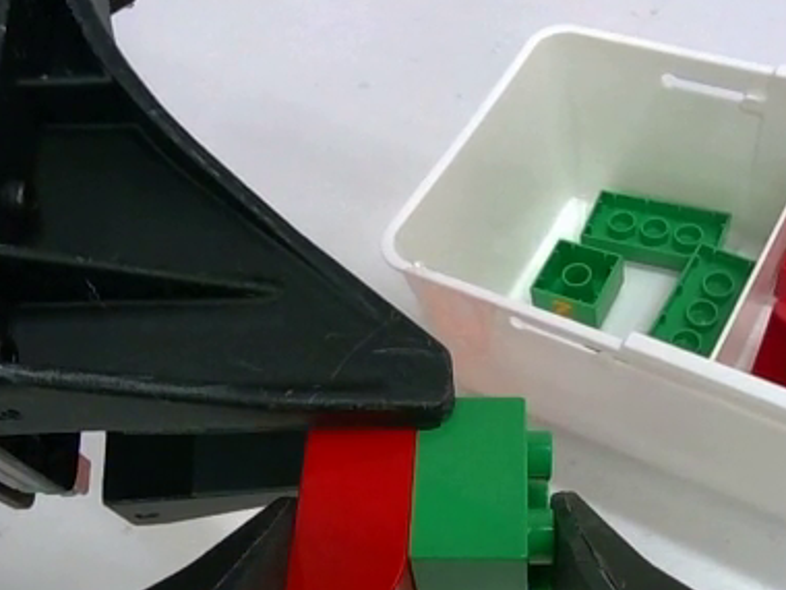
Q: Which side of the green brick at pixel (474,516) is the midpoint between the red brick at pixel (350,570) and the green brick at pixel (474,516), right or left?
A: Left.
Q: If this photo is mirrored horizontally, which side of the green brick at pixel (474,516) will the red brick at pixel (350,570) be on, right or left?
A: Right.
